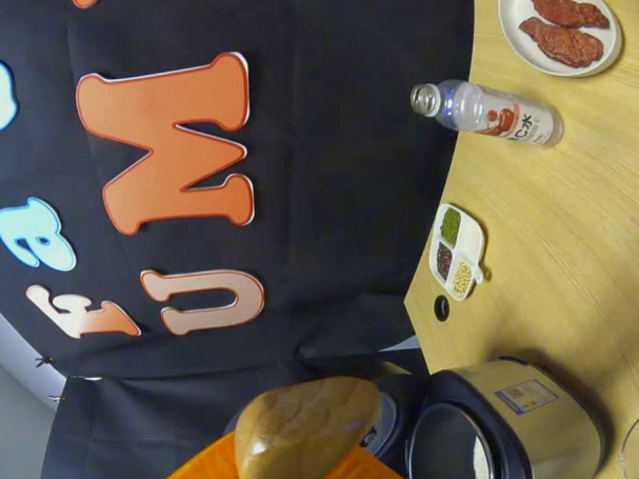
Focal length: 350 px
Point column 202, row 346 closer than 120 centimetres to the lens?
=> yes
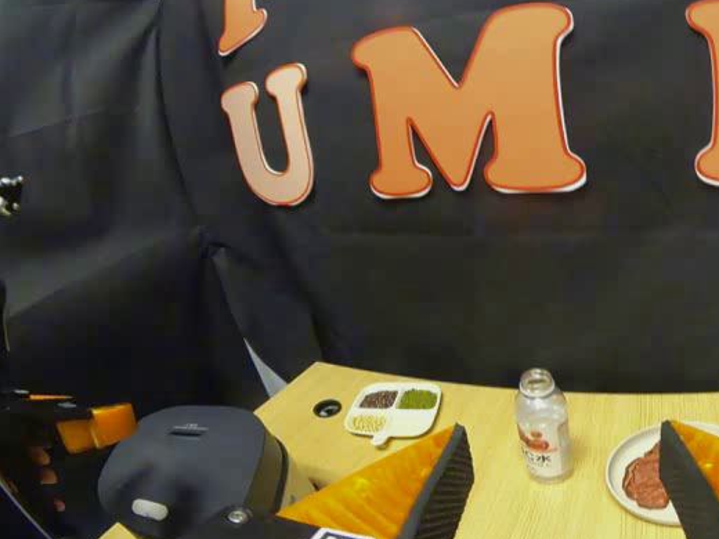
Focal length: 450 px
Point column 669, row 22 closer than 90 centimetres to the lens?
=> yes
